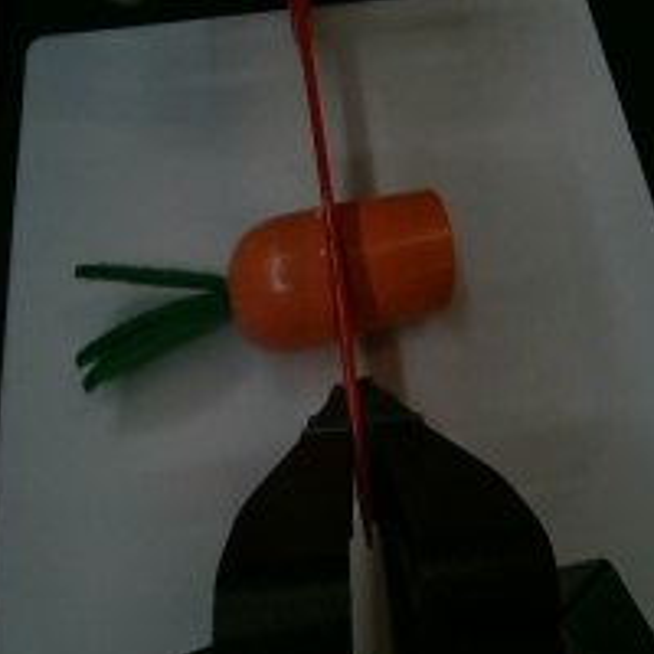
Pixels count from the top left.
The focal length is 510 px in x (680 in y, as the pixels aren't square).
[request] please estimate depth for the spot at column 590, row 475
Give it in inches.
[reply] about 7 inches
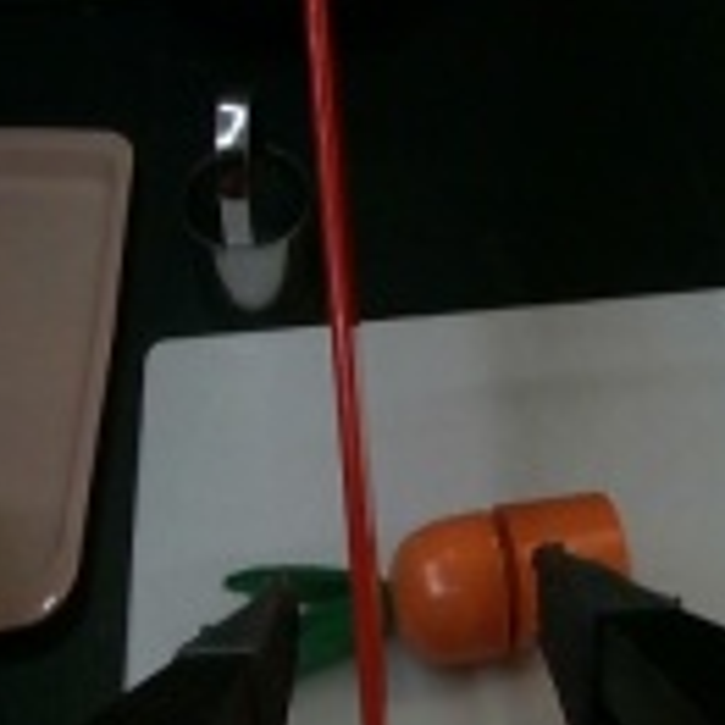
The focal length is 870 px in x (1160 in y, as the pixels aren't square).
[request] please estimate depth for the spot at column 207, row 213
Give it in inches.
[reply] about 15 inches
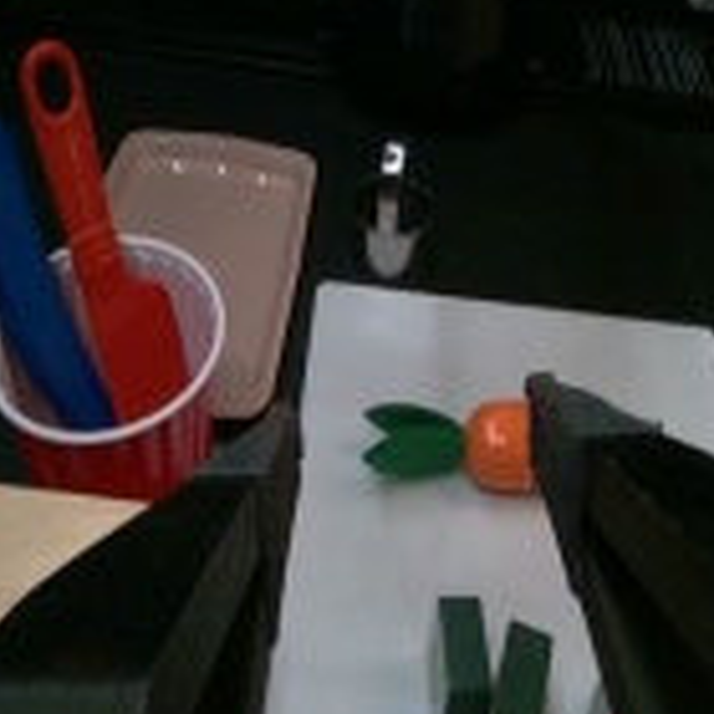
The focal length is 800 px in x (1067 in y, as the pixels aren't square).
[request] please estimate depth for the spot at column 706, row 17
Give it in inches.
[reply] about 32 inches
